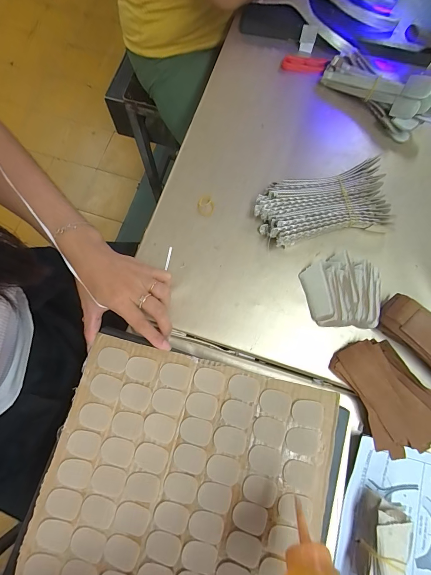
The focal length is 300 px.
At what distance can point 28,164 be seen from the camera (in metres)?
0.340

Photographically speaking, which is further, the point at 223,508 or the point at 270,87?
the point at 270,87

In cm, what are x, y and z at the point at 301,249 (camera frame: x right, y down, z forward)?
(11.6, -5.1, 40.1)

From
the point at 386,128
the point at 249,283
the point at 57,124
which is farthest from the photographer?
the point at 57,124

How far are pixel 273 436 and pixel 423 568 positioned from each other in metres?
0.207

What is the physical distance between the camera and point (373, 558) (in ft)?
0.955

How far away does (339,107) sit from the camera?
0.458 metres

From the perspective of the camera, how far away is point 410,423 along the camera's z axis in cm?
33.0

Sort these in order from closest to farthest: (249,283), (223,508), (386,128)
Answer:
(223,508), (249,283), (386,128)

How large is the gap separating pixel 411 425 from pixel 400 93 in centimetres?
43.1

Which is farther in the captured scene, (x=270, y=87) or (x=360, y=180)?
(x=270, y=87)

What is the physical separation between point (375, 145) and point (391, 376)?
332 millimetres

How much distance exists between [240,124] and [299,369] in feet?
1.201

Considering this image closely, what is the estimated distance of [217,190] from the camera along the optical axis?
0.431 metres

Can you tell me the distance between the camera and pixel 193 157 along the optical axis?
44.4 centimetres

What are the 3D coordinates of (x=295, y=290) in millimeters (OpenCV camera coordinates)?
(104, 4, 388)

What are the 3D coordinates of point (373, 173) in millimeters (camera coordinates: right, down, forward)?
(212, -153, 401)

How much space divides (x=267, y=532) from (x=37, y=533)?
9.16 inches

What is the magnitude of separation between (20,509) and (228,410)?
1.306 feet

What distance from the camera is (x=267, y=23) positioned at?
0.484 metres

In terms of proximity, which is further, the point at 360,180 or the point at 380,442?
the point at 360,180

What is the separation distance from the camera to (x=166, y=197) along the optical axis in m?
0.420

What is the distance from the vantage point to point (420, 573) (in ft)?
1.030
